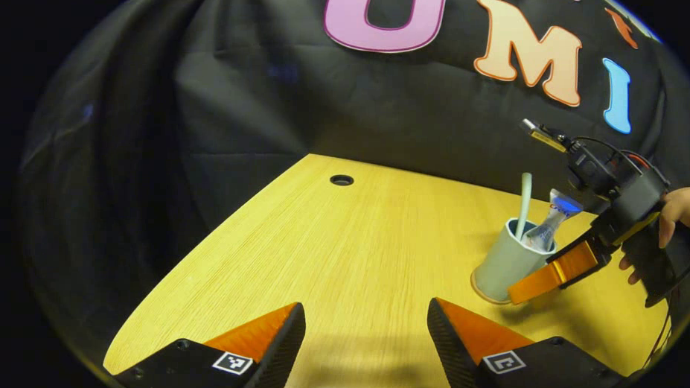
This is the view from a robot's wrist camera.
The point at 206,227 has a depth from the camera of 687 mm.
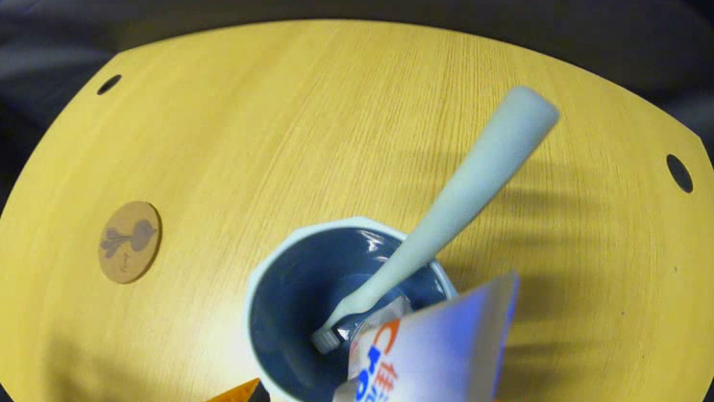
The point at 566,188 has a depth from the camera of 218 mm.
